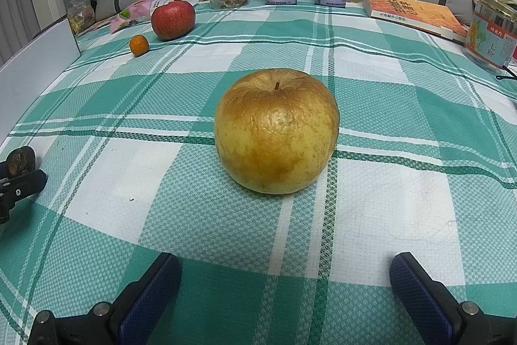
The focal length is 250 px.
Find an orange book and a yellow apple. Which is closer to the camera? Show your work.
Orange book: pixel (431, 18), depth ≈ 33.7 cm
Yellow apple: pixel (277, 118), depth ≈ 10.0 cm
Depths: 10.0 < 33.7
Closer: yellow apple
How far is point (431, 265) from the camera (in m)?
0.106
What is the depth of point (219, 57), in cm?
23.9
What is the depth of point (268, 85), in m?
0.116
